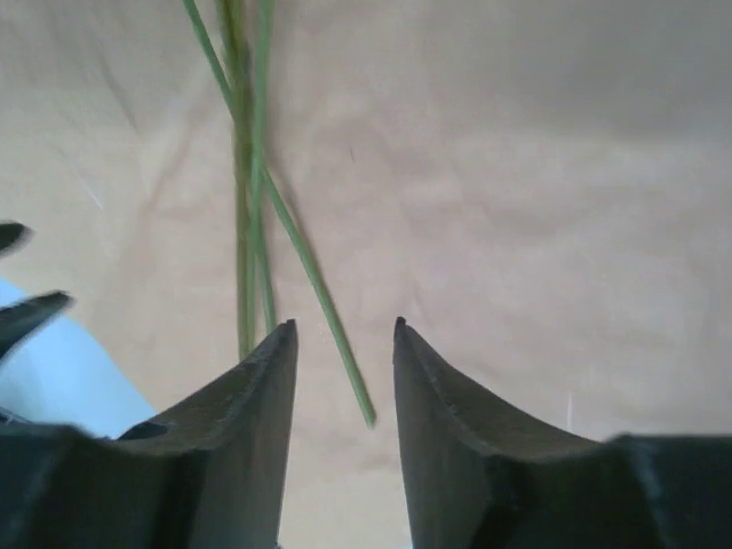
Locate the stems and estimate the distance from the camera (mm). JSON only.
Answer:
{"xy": [249, 206], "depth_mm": 251}

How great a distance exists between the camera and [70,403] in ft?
1.44

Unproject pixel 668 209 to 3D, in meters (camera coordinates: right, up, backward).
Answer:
(0.104, 0.022, -0.173)

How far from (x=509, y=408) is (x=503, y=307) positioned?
5.28 inches

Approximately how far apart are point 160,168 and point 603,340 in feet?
0.77

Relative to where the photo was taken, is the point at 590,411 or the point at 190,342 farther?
the point at 190,342

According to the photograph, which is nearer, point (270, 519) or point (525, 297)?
point (270, 519)

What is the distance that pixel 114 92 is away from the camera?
0.845ft

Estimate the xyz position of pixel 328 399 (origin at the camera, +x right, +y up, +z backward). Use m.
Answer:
(-0.022, -0.073, -0.287)

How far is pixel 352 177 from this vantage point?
22.0 centimetres

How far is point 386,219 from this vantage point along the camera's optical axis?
0.22m

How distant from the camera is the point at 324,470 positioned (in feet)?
1.04

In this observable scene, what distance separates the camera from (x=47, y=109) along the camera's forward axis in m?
0.29

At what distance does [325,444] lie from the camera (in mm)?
306

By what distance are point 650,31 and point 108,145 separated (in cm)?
26.6

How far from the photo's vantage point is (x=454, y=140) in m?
0.19

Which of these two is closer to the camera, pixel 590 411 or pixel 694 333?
pixel 694 333

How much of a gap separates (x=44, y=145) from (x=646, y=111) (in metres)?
0.33

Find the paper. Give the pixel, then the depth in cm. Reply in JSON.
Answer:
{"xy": [594, 229], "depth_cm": 18.6}
